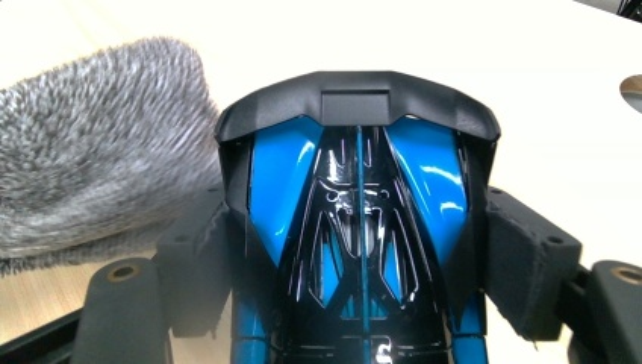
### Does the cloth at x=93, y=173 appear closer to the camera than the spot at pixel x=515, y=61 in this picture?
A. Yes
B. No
A

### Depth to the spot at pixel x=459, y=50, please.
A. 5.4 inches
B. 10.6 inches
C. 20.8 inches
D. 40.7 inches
B

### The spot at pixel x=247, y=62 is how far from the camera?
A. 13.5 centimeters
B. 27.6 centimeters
B

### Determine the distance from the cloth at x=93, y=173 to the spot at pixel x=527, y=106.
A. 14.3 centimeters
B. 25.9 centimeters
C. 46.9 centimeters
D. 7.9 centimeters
B

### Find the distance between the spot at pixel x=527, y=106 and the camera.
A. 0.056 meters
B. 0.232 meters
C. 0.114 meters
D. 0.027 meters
B

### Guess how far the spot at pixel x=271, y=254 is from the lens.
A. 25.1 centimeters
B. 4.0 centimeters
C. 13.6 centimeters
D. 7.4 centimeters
D

